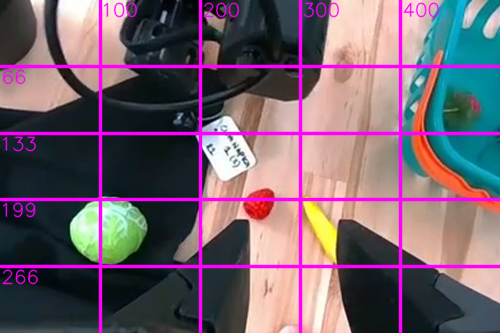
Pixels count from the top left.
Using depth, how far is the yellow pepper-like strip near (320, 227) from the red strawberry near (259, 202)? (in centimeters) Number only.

5.6

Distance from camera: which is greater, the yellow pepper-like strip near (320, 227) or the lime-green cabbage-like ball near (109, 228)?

yellow pepper-like strip

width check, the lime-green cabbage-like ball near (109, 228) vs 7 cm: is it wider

no

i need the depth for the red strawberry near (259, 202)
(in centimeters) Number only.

33.7

